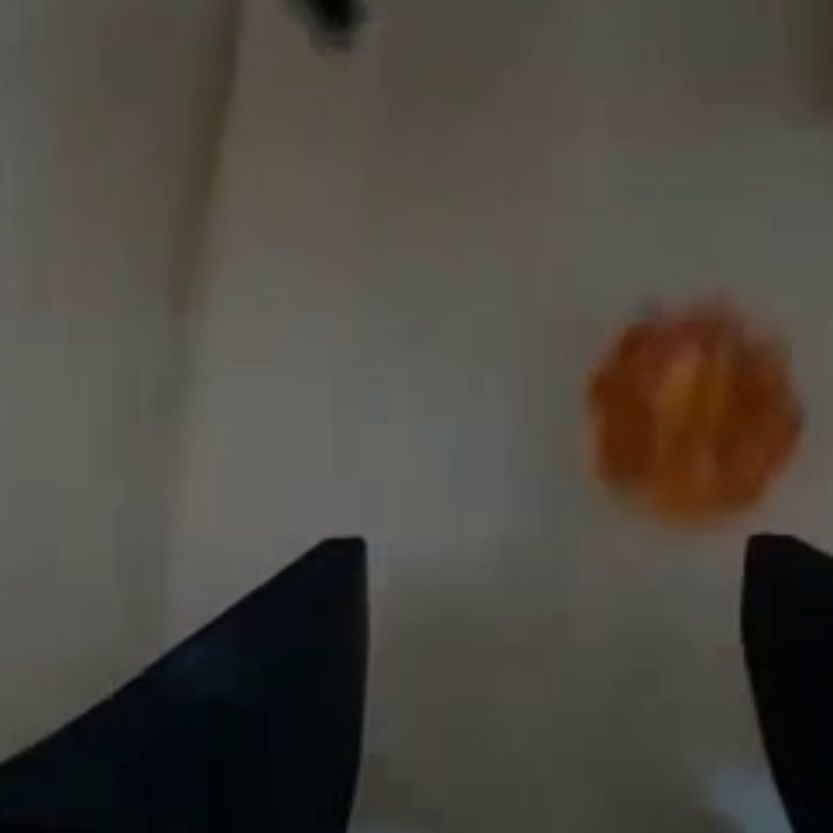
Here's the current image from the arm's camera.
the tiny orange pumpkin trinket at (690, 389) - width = 2.3 cm
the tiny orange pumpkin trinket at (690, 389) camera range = 12.5 cm
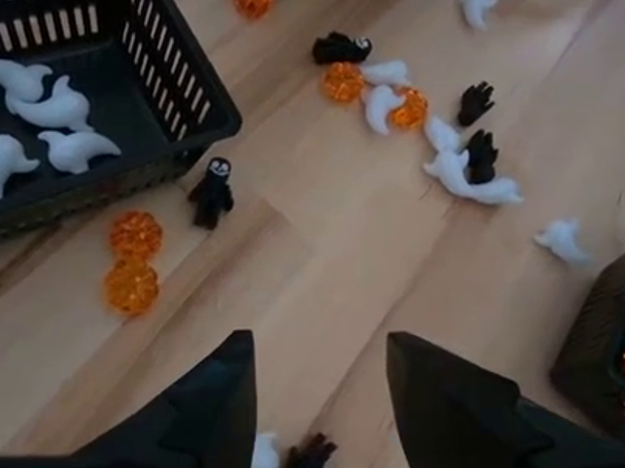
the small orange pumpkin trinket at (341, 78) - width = 2.4 cm
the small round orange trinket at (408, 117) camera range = 29.4 cm
